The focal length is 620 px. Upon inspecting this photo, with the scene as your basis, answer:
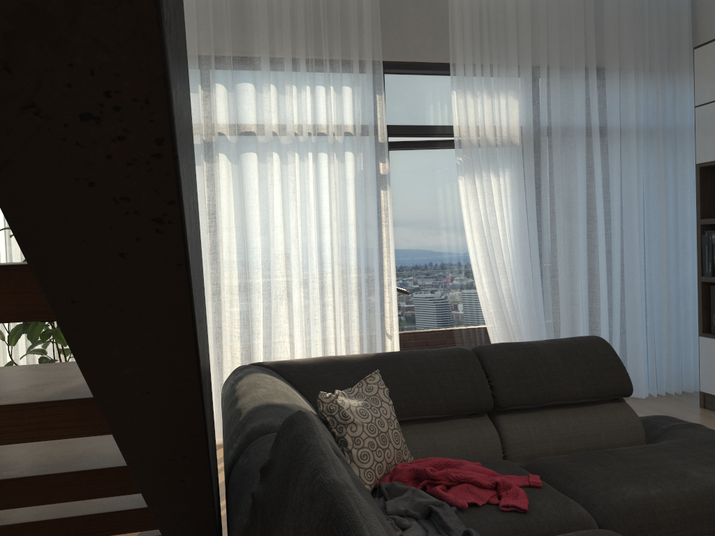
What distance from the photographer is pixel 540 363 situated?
8.63ft

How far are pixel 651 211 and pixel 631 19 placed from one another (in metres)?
1.41

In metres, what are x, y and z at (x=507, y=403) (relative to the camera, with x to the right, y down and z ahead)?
(0.61, 0.55, 2.51)

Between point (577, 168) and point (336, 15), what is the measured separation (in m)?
1.99

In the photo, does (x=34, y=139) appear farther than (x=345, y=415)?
No

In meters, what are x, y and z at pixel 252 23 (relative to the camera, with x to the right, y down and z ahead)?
(-0.67, -1.55, 3.93)

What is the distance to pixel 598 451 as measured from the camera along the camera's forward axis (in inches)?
94.1

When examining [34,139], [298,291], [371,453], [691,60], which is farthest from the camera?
[691,60]

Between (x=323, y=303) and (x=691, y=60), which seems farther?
(x=691, y=60)

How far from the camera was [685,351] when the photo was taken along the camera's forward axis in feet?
15.4

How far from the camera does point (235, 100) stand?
13.0 ft

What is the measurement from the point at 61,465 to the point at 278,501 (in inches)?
20.2

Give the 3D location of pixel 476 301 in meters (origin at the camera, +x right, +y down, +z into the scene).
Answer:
(0.90, 0.26, 4.67)

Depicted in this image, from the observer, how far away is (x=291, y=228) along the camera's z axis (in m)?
3.94

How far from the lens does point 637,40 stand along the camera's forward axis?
4509 mm

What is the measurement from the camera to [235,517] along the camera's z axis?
1266mm

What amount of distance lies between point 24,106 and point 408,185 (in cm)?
439

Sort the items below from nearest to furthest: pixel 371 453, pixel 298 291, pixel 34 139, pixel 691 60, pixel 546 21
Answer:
pixel 34 139 → pixel 371 453 → pixel 298 291 → pixel 546 21 → pixel 691 60

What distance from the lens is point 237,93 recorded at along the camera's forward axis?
13.1ft

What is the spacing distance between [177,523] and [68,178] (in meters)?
0.89

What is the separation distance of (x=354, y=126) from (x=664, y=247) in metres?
2.47

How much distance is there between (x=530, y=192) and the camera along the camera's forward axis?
4.31 m

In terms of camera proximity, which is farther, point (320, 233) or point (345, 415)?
point (320, 233)
